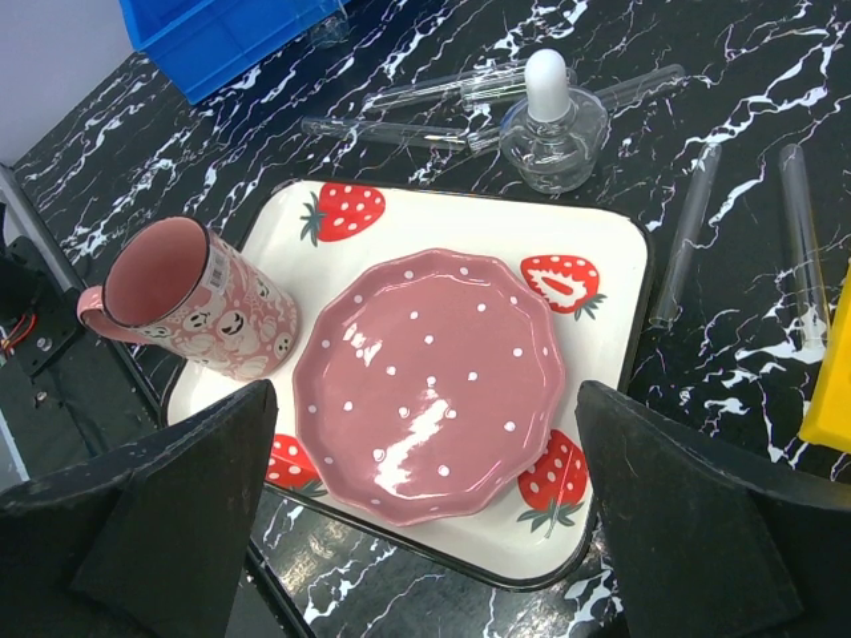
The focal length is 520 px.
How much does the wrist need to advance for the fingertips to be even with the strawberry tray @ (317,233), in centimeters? About 29 cm.
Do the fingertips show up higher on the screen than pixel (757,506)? Yes.
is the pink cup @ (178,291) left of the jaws Yes.
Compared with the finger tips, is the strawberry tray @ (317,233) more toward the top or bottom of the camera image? Top.
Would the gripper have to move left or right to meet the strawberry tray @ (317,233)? Left.
